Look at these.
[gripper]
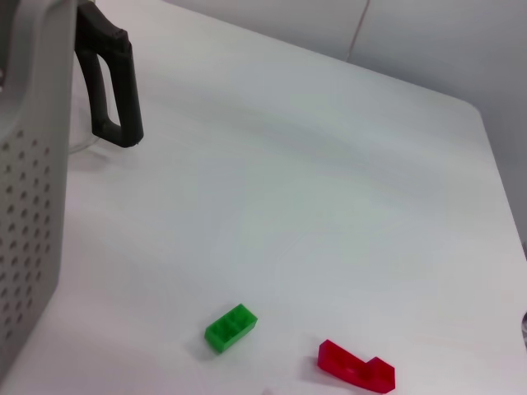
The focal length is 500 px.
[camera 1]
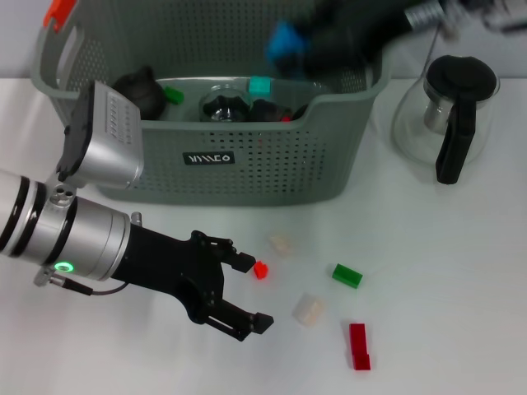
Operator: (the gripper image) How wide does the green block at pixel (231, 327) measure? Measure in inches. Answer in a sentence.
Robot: The green block at pixel (231, 327) measures 0.7 inches across.
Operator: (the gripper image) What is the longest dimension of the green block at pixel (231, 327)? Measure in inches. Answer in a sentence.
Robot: Tip to tip, the green block at pixel (231, 327) measures about 1.3 inches.
